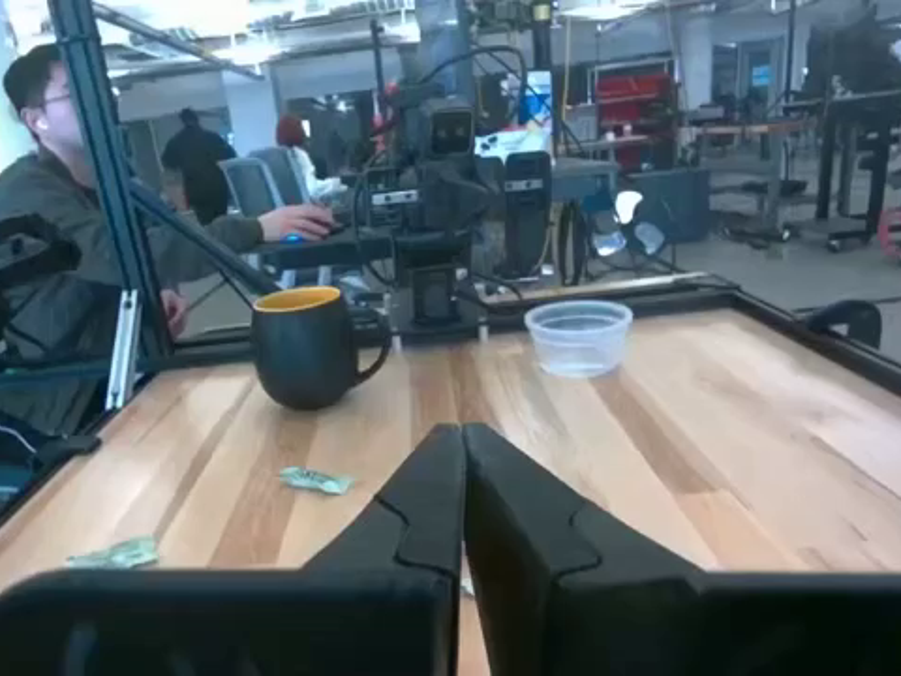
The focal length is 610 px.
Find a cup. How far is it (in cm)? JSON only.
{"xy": [301, 325], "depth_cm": 57.7}
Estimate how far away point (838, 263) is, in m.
3.428
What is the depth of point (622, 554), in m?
0.062
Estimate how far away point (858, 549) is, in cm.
34.2
